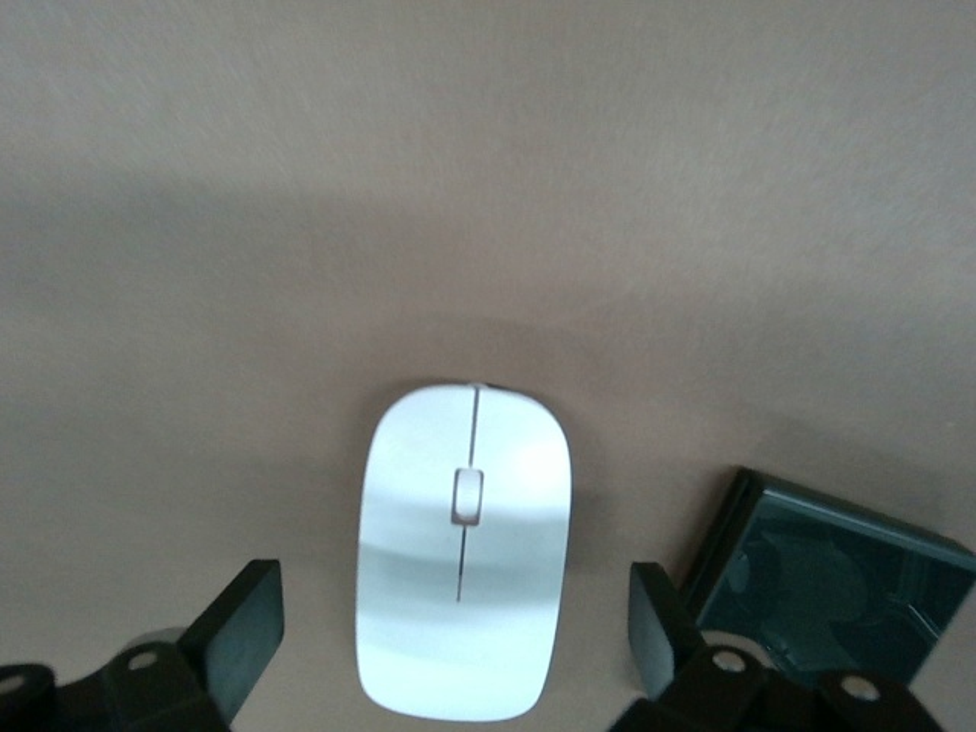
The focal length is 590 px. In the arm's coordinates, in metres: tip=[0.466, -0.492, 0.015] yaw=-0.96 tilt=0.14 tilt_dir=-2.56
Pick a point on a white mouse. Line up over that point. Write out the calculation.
White mouse: pixel (462, 557)
Where the gripper would land: (455, 596)
Gap right in the picture ~ 0.003 m
Gap up in the picture ~ 0.015 m
Picture right, in the arm's axes = (cos(yaw), sin(yaw)) = (cos(-0.96), sin(-0.96)) = (0.574, -0.819)
Picture up, in the arm's axes = (-sin(yaw), cos(yaw)) = (0.819, 0.574)
Move = gap right * picture right + gap up * picture up = 0.003 * (0.574, -0.819) + 0.015 * (0.819, 0.574) = (0.014, 0.006) m
Goal = tip + move = (0.466, -0.492) + (0.014, 0.006) = (0.480, -0.486) m
Distance to move = sqrt(0.014**2 + 0.006**2) = 0.015 m
Lined up already (within 0.02 m)? 0.015 < 0.02, so yes
